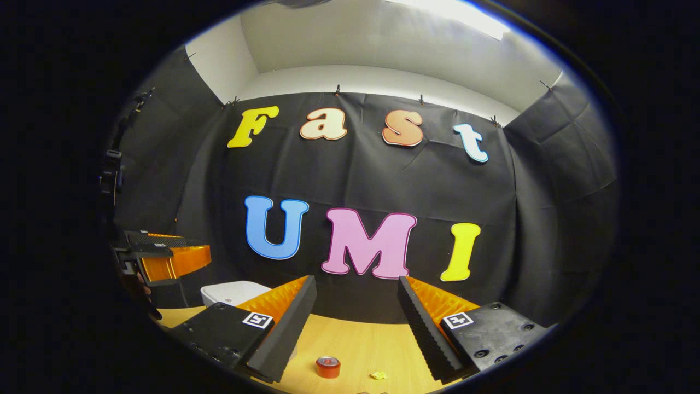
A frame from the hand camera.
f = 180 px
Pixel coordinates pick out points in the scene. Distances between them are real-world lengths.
Query: How far is the spot at column 414, row 152 away from the spot at column 269, row 240?
Result: approx 55.6 cm
Query: distance between the spot at column 408, row 151 and the spot at column 285, row 99?
Result: Close to 55.6 cm.
Query: Give me the range from the camera to the spot at column 269, row 240.
Result: It's roughly 50.3 cm from the lens.
Query: depth from camera for the spot at column 303, row 200
Result: Looks like 51.2 cm.
